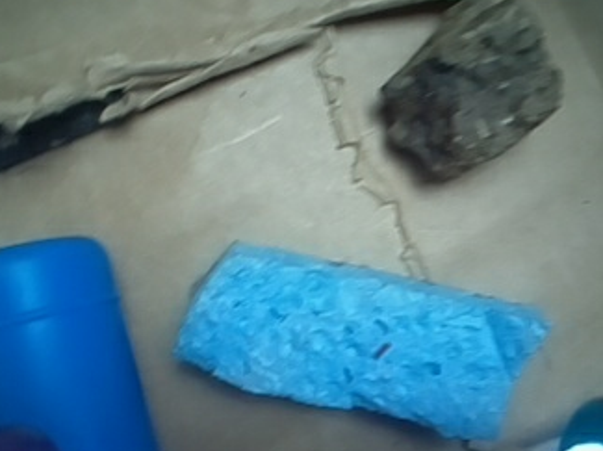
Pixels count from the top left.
Query: Depth reading at the blue bottle @ 64,409? Round it.
Result: 11 centimetres
Query: Tell which is farther away: the spot at pixel 602,17 or the pale sponge @ 360,340.
Result: The spot at pixel 602,17
Query: Checking: how far is the spot at pixel 75,424 from my camera right now? Round it.
Result: 11 centimetres
Query: Estimate the true distance between the spot at pixel 236,370 and the blue bottle @ 64,409. Round it.
Result: 3 centimetres
Query: Work out how far the dark rock @ 472,90 is from the camera's viewpoint. Round it.
Result: 12 centimetres
Query: Tell me how far into the scene the spot at pixel 598,299 sits, measured from the camera. Round it.
Result: 14 centimetres
Query: How far does the spot at pixel 271,141 lie from the point of view of this shot? Round it.
Result: 14 centimetres
